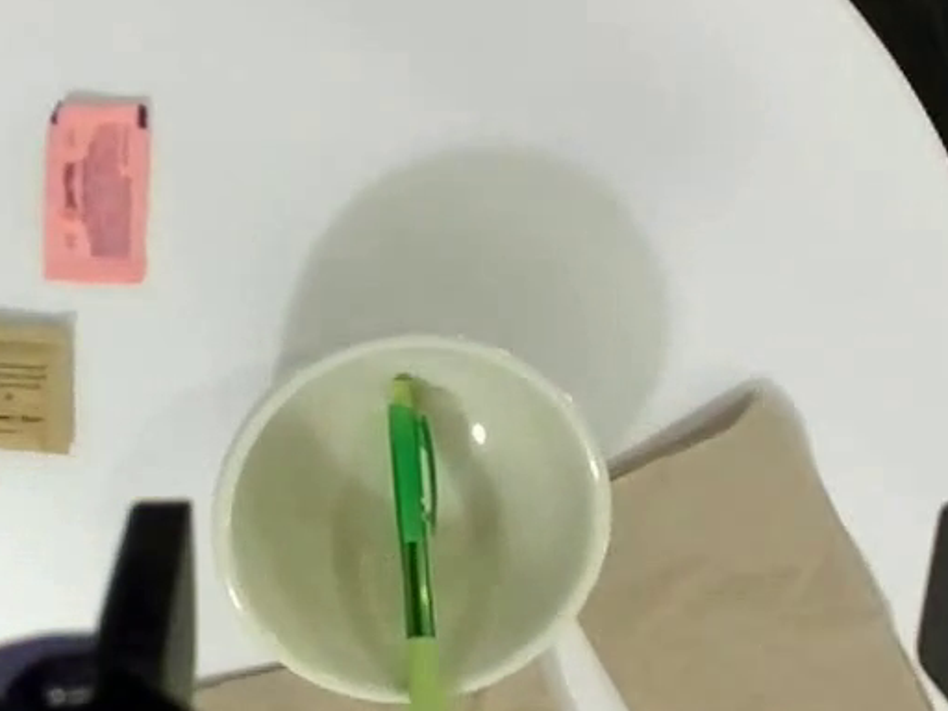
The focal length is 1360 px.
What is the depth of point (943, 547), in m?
0.157
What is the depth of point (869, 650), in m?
0.547
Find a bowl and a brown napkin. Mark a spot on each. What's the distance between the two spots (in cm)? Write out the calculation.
Bowl: at (302, 515), depth ≈ 49.3 cm
Brown napkin: at (739, 617), depth ≈ 53.9 cm
Gap in the image plane ≈ 17.9 cm
Depth gap = 53.9 − 49.3 = 4.6 cm
Straight-line distance = √(gap in the image plane² + depth gap²) = √(17.9² + 4.6²) = 18.5 cm
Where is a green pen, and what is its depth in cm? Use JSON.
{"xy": [410, 426], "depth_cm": 47.8}
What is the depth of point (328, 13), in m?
0.458
